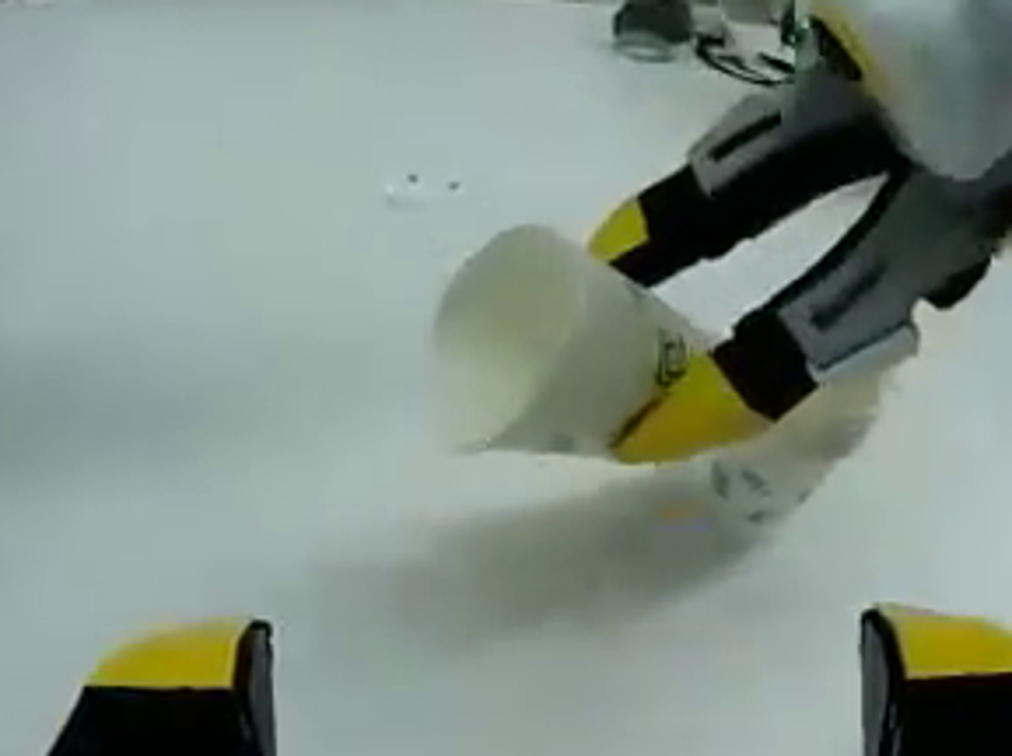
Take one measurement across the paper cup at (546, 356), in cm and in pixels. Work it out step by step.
True size ≈ 6.4 cm
Opposite edges: (478, 448), (612, 269)
Size in the image = √((612 - 478)² + (448 - 269)²) = 224 px
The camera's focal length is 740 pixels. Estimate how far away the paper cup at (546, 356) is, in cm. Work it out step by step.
Distance from the camera = focal length · true size / size in the image = 740 · 6.4 / 224 = 21.1 cm
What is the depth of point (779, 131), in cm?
23.7
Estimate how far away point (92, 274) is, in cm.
42.1
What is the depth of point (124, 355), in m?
0.377
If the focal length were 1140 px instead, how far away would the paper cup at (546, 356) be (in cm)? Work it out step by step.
Distance from the camera = focal length · true size / size in the image = 1140 · 6.4 / 224 = 32.6 cm
